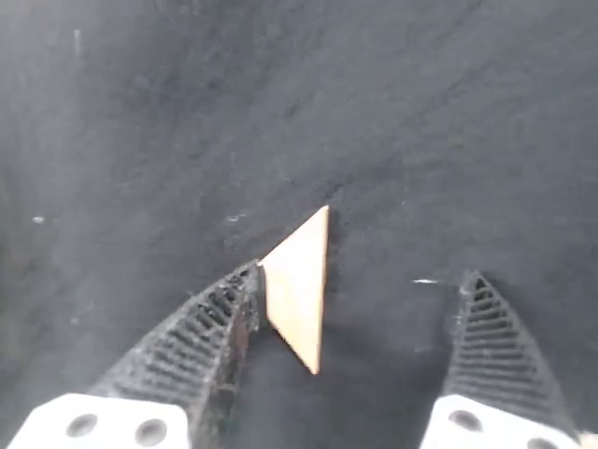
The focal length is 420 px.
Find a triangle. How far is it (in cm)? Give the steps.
Location: (295, 264)
Opposite edges: (265, 287), (324, 290)
Apparent span = √((324 - 265)² + (290 - 287)²) = 59 px
Physical span ≈ 1.7 cm
Depth = focal length · physical span / apparent span = 420 · 1.7 / 59 = 12.1 cm
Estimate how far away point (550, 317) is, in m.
0.118
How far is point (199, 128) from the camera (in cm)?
12.4
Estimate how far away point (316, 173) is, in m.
0.122
